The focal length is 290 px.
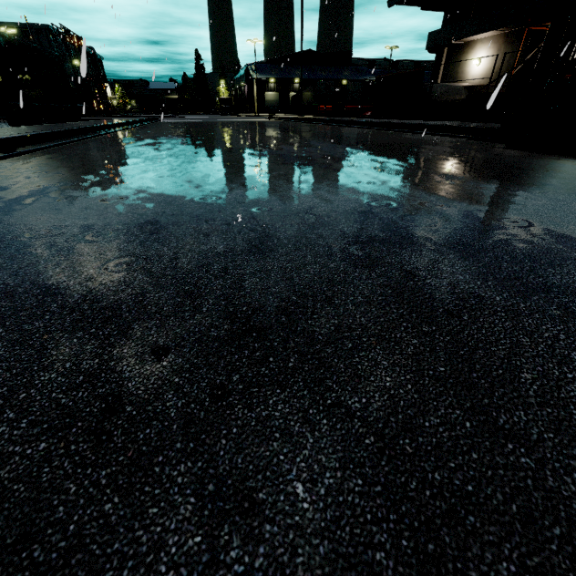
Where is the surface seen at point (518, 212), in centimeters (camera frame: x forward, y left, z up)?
(227, -179, 59)

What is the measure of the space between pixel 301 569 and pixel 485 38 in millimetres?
28298

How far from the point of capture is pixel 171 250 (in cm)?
170

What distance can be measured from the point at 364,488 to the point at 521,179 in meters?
4.12

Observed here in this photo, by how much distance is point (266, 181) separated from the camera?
3338mm

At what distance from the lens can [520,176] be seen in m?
3.52

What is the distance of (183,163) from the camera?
180 inches

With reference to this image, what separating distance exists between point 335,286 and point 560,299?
94 centimetres

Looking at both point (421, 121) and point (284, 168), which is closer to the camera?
point (284, 168)

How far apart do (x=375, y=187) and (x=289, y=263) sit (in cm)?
201

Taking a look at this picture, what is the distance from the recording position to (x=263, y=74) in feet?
168

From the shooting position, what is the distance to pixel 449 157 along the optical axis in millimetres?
4993

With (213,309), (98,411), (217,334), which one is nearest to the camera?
(98,411)

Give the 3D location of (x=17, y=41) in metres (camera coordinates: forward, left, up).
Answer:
(13.72, 12.72, 11.60)

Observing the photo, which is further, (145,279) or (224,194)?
(224,194)

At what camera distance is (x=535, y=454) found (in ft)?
2.23

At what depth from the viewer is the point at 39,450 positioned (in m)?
0.69

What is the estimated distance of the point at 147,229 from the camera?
2.01m

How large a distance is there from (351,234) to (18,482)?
1782 millimetres

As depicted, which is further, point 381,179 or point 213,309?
point 381,179

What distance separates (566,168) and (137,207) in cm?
540

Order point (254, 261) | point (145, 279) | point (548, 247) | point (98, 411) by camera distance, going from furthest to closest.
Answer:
point (548, 247), point (254, 261), point (145, 279), point (98, 411)

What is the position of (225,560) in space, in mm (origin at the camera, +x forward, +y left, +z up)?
(522, 112, -487)
